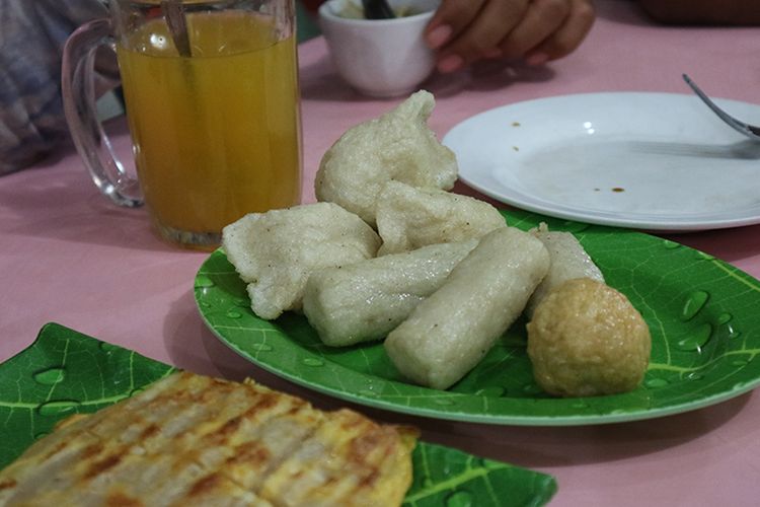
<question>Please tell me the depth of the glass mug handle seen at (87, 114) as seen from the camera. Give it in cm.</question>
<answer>About 66.2 centimeters.</answer>
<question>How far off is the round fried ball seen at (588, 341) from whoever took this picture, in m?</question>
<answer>Its depth is about 0.474 meters.</answer>
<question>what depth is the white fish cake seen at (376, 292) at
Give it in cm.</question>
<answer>It's 52.2 centimeters away.</answer>
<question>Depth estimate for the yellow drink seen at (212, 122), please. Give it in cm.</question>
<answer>I'd say 60.3 centimeters.</answer>
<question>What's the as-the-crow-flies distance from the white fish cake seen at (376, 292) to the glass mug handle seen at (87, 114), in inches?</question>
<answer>Close to 8.3 inches.</answer>
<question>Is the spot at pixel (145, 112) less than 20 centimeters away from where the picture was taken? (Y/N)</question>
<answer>N</answer>
